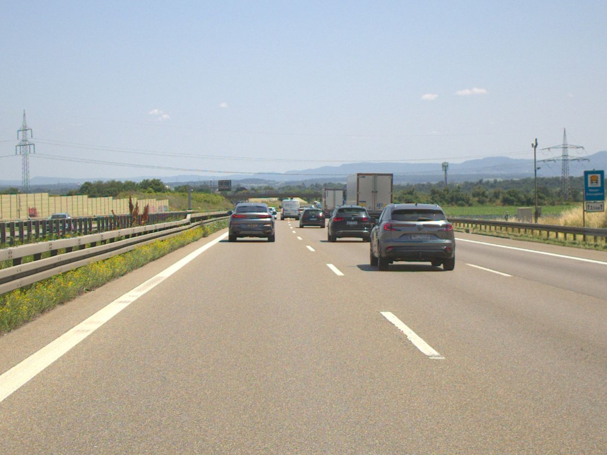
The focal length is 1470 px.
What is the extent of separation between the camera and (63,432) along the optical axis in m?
9.61

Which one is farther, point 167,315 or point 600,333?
point 167,315

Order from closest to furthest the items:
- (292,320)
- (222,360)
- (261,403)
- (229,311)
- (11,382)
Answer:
(261,403)
(11,382)
(222,360)
(292,320)
(229,311)

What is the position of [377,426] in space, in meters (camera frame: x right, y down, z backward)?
(0.50, 1.35, -10.03)

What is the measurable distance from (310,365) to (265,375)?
2.77 feet

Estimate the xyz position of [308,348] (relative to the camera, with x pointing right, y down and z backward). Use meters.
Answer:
(0.05, 1.26, -15.35)

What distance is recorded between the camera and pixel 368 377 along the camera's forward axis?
12.9 m

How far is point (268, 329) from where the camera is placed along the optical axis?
695 inches

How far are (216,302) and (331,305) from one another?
182cm

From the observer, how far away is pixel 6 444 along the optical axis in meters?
9.24

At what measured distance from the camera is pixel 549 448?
9239 mm

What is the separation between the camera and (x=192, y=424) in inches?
398

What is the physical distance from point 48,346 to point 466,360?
438cm

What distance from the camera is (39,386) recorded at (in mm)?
12107

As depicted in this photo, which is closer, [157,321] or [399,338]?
[399,338]

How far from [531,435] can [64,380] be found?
14.6ft

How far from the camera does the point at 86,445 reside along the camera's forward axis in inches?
363

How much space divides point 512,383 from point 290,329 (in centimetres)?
557

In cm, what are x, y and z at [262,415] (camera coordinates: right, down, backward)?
(-30, 134, -1046)

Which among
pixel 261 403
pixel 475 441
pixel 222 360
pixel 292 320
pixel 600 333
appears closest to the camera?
pixel 475 441

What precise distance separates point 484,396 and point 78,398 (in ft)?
10.6

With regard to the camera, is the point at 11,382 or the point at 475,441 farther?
the point at 11,382

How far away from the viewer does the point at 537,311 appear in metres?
20.9
